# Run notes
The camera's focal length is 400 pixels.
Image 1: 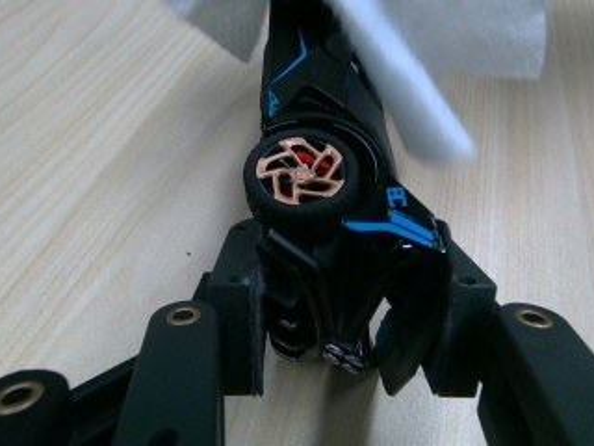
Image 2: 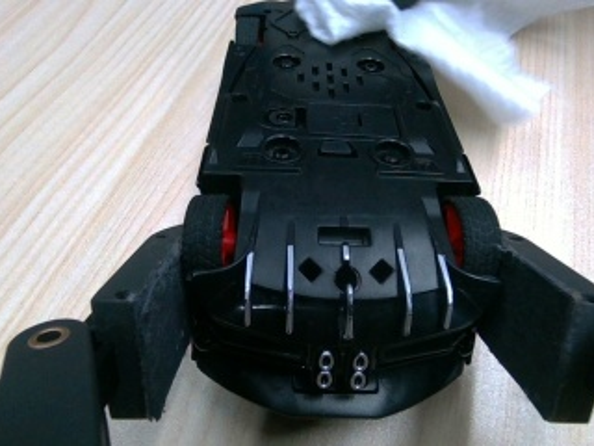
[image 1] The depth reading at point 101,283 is 0.132 metres.
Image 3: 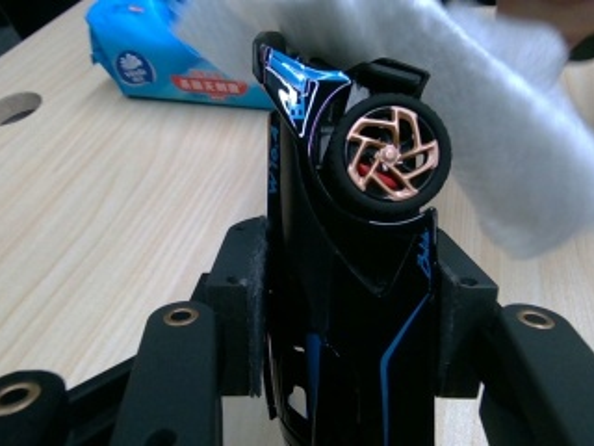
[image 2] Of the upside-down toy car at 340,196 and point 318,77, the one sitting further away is point 318,77.
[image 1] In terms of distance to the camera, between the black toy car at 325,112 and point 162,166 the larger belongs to point 162,166.
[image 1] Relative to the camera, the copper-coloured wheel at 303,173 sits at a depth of 0.088 metres.
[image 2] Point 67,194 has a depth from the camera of 0.149 metres.
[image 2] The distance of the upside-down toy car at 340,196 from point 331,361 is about 0.032 metres.
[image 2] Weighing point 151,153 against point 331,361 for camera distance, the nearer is point 331,361.
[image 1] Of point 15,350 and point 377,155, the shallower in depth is point 377,155.
